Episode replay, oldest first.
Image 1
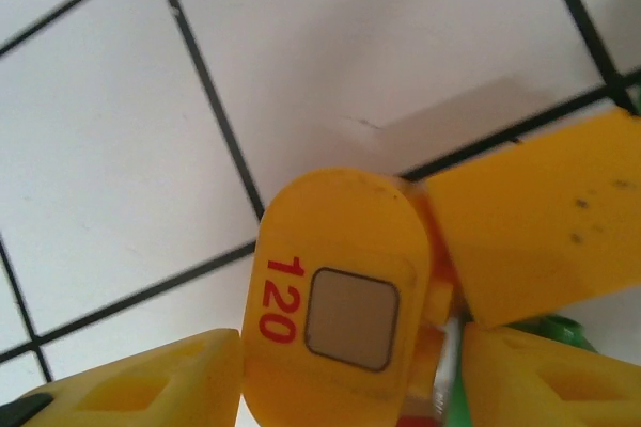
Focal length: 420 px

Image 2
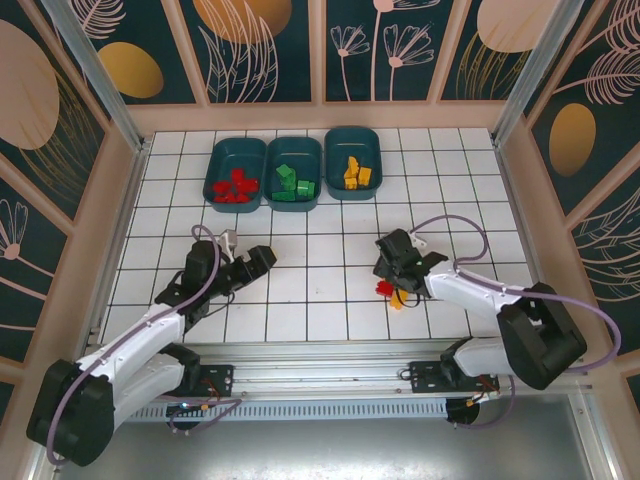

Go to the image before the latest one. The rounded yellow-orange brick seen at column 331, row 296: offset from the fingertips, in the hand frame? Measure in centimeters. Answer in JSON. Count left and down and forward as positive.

{"left_cm": 0.4, "down_cm": -1.4, "forward_cm": 0.1}

